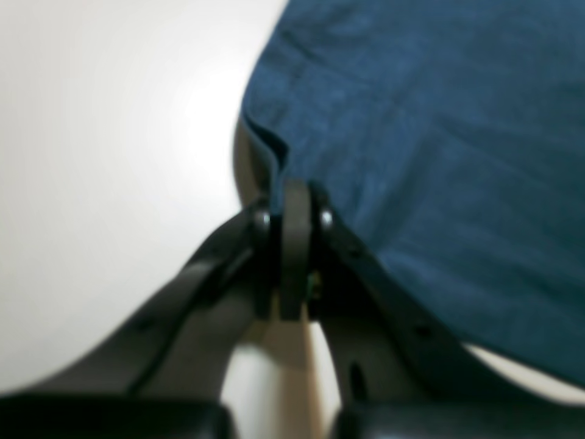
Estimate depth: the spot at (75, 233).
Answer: about 12.0 cm
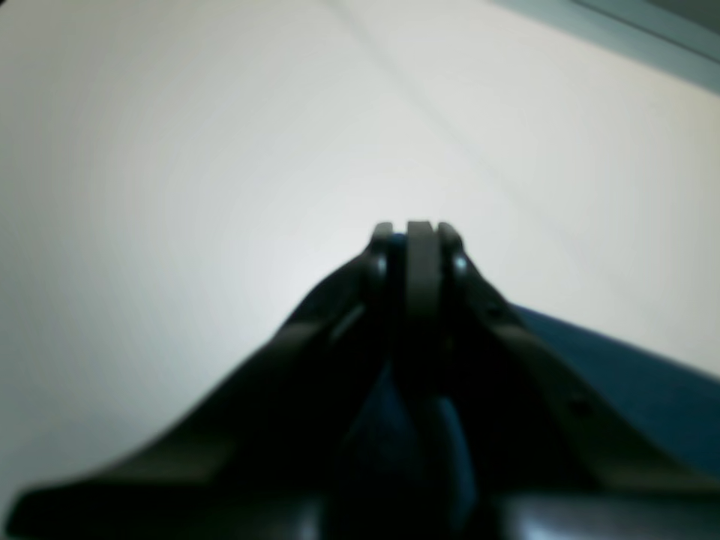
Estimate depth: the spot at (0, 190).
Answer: about 24.5 cm
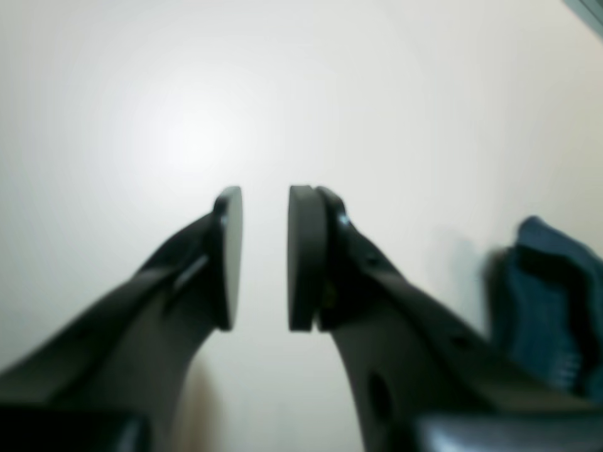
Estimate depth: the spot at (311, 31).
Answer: about 29.8 cm
